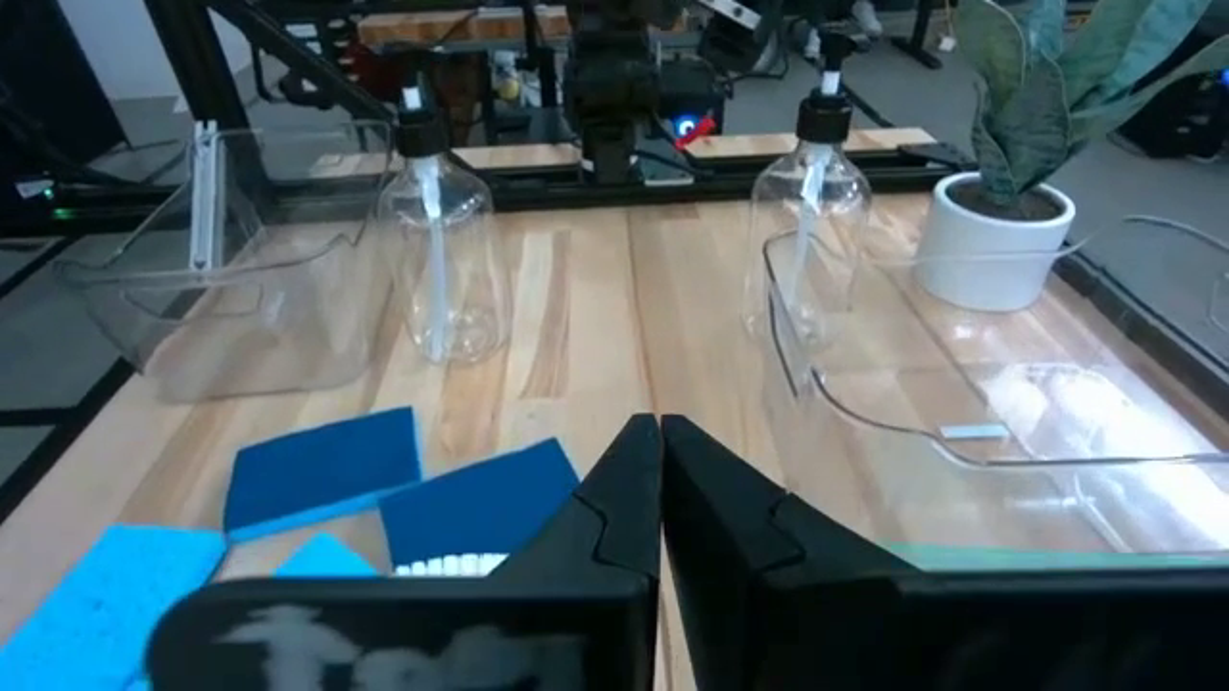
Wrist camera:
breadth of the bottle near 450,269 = 2.4 inches.
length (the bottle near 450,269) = 7.2 inches.
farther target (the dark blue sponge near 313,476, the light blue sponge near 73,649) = The dark blue sponge.
